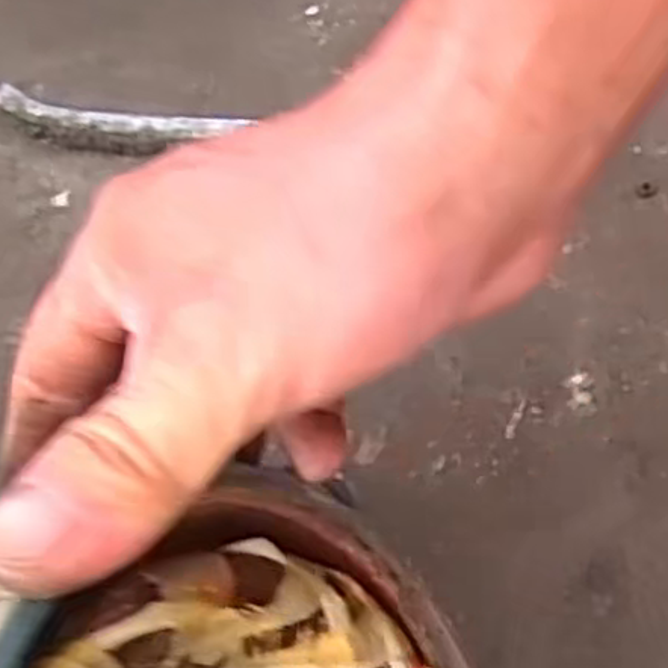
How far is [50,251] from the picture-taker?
54.5 cm

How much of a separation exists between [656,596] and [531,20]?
0.991 feet

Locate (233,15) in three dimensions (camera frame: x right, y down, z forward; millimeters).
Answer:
(-60, -194, 616)

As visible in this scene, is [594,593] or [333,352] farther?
[594,593]

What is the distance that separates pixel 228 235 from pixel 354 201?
0.080 feet

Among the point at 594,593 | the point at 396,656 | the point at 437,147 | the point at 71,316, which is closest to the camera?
the point at 437,147

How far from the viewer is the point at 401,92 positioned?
0.186 meters

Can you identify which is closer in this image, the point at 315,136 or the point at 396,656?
the point at 315,136

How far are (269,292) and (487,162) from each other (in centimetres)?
4.7

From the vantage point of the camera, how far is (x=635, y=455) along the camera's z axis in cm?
44.8

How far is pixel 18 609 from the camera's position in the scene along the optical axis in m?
0.183

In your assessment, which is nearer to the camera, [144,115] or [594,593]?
[594,593]

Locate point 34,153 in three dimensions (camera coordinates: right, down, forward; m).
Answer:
(-0.162, -0.100, 0.575)

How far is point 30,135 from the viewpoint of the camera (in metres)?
0.577

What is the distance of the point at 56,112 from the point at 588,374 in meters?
0.325

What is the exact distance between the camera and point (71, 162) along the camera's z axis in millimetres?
569

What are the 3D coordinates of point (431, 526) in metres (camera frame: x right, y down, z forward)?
(0.043, 0.084, 0.442)

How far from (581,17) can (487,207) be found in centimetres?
4.1

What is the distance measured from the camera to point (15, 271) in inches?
21.23

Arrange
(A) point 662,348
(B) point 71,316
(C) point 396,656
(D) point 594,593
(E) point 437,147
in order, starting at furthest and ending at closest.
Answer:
(A) point 662,348, (D) point 594,593, (C) point 396,656, (B) point 71,316, (E) point 437,147

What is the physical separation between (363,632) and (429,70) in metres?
0.148

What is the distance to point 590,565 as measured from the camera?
42.4 centimetres

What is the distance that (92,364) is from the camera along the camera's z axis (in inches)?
9.19
